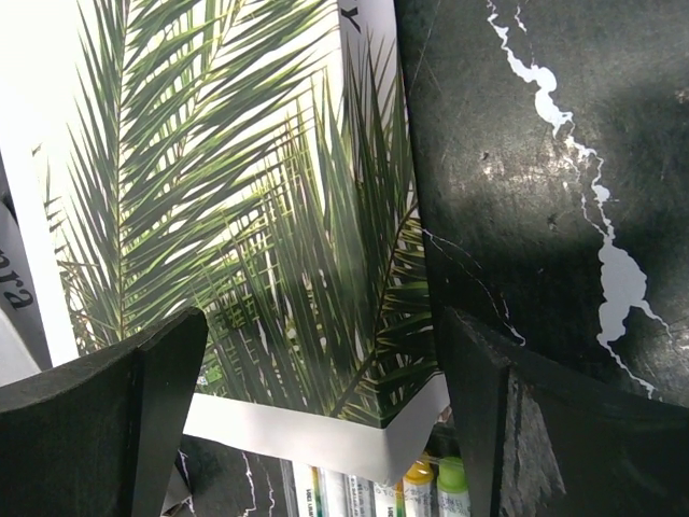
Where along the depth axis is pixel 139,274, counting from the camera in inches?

6.6in

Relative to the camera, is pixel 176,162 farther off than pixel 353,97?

Yes

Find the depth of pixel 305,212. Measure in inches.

5.0in

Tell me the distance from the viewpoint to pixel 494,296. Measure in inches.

5.7in

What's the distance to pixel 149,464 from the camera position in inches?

4.1in

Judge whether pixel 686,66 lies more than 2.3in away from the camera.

Yes

